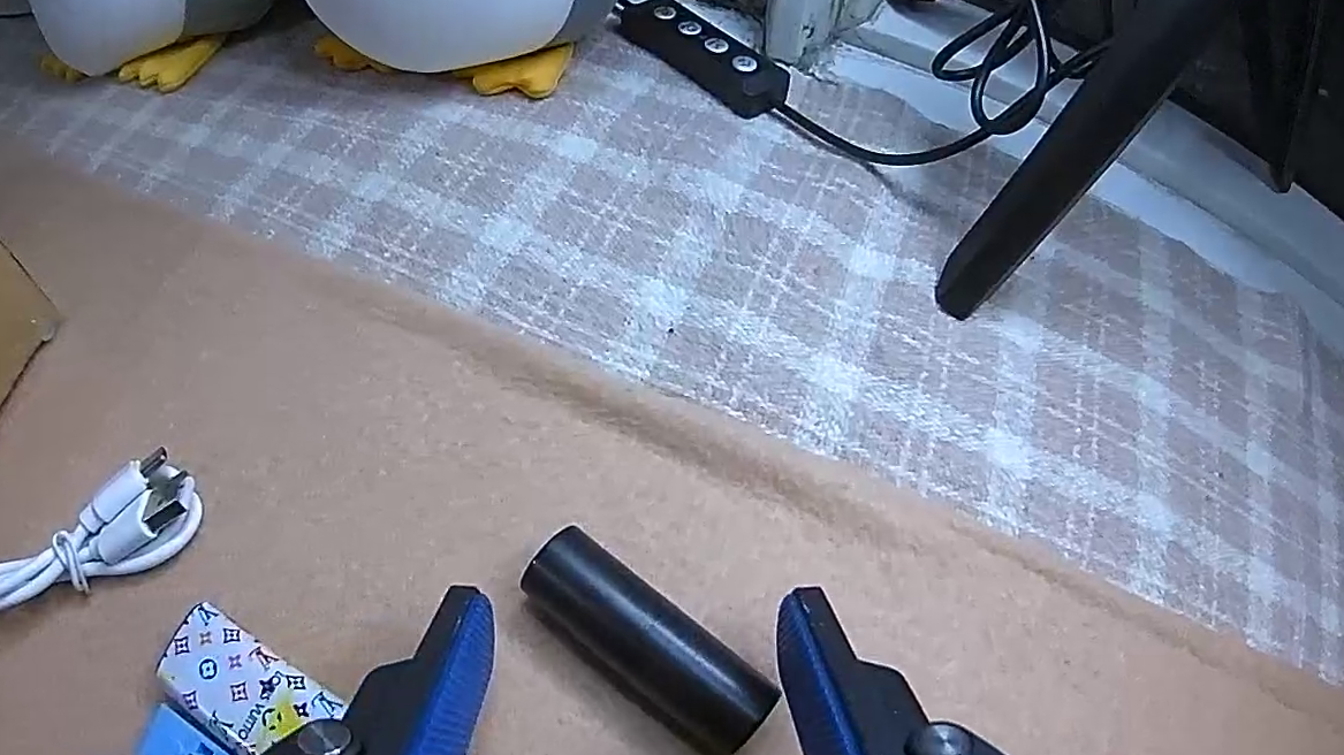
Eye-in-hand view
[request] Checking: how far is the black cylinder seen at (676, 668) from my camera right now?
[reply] 120 millimeters.
